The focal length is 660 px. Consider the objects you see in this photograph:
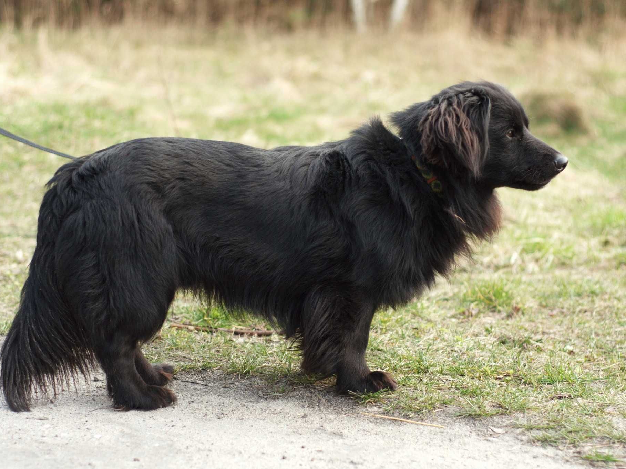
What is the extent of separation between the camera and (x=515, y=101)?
134 inches

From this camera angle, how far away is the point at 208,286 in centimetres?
330

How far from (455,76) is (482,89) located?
1033 cm

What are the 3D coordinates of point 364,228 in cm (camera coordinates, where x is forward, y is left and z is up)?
(320, -25, 3)

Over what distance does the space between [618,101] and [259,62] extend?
6846 millimetres

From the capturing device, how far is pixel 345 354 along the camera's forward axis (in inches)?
130

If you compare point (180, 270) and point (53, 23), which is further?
point (53, 23)

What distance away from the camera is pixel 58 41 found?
40.4ft

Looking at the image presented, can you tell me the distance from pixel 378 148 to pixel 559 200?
15.0ft

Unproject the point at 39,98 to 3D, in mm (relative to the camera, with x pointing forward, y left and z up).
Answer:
(8968, 3661, 1818)

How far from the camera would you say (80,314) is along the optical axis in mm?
3005

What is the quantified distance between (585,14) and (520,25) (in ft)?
4.82

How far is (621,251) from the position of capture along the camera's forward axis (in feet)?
18.3

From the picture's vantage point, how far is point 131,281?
9.77ft

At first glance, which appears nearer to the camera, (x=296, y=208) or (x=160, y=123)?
(x=296, y=208)

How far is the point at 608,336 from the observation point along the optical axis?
163 inches

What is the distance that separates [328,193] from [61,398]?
64.5 inches

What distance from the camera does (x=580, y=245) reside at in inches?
230

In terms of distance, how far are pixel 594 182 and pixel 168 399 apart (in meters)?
6.38

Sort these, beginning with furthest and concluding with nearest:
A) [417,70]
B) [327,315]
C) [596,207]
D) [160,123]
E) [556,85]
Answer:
[417,70] > [556,85] > [160,123] > [596,207] > [327,315]

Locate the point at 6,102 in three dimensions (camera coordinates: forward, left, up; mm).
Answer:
(8631, 3945, 1698)

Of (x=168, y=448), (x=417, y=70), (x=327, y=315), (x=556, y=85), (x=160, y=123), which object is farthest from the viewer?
(x=417, y=70)
